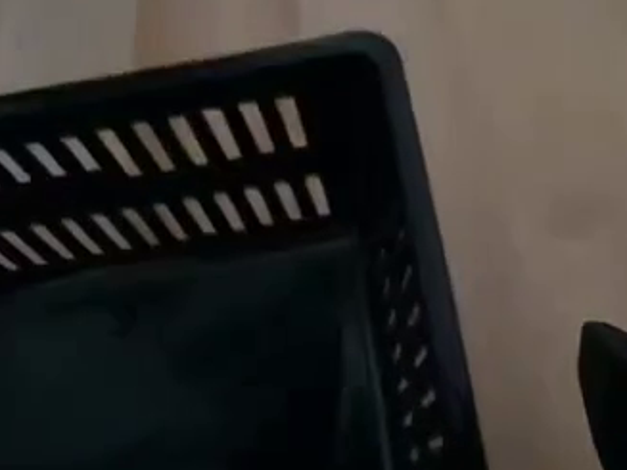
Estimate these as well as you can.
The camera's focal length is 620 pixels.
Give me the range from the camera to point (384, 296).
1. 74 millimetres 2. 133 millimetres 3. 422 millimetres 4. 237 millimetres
2
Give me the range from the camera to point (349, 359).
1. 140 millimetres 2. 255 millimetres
1
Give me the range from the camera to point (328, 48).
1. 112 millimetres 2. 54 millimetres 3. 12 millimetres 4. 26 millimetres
1
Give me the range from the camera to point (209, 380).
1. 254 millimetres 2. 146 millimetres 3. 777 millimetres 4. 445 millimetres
2
